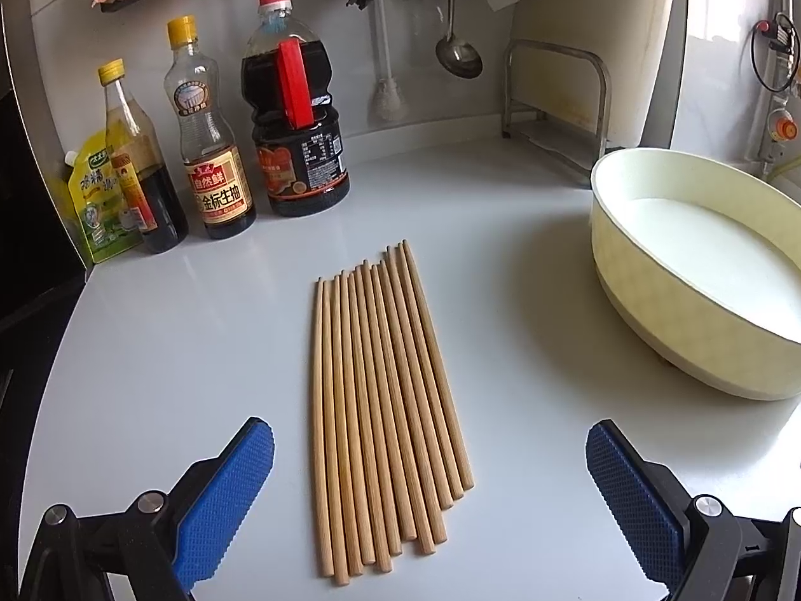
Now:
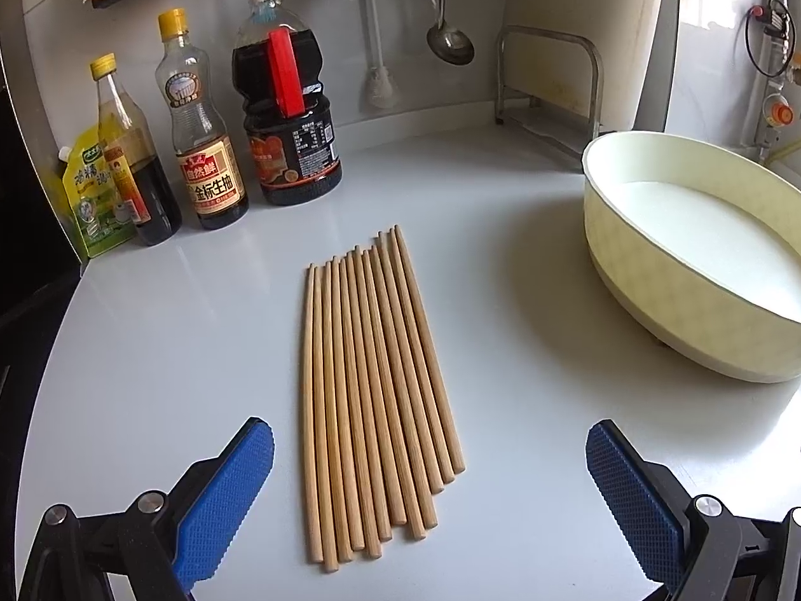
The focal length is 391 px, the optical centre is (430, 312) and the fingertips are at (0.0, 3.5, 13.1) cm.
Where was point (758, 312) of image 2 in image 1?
[761, 334]
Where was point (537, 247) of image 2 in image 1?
[545, 264]
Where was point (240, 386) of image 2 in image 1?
[244, 394]
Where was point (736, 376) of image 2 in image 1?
[739, 394]
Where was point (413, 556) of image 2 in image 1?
[423, 571]
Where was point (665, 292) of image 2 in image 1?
[673, 314]
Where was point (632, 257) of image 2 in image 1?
[640, 277]
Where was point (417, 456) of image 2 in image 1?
[427, 472]
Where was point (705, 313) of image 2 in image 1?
[710, 334]
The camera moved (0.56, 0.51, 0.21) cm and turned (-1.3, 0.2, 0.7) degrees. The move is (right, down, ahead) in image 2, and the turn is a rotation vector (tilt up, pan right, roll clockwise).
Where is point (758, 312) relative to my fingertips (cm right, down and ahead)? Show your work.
In image 1: (761, 334)
Lens distortion: too large to triangulate
Estimated depth ~ 15.4 cm
Right of the camera ~ 17.5 cm
Down from the camera ~ 0.0 cm
Offset = (right, down, depth) - fingertips = (17.5, 0.0, 15.4) - (0.0, 3.5, 13.1) = (17.5, -3.5, 2.3) cm
Is that point where the fingertips would close? no
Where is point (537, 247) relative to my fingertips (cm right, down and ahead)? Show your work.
In image 1: (545, 264)
Lens distortion: small
Without the rotation = (545, 264) rotated by (1.3, -0.2, -0.7) degrees = (543, 254)
Parallax in y = 254 - 247 = 7 px, too small to triangulate
Estimated depth ~ 32.5 cm
Right of the camera ~ 9.2 cm
Down from the camera ~ -5.6 cm
Offset = (right, down, depth) - fingertips = (9.2, -5.6, 32.5) - (0.0, 3.5, 13.1) = (9.2, -9.1, 19.4) cm
Is that point where the fingertips would close? no
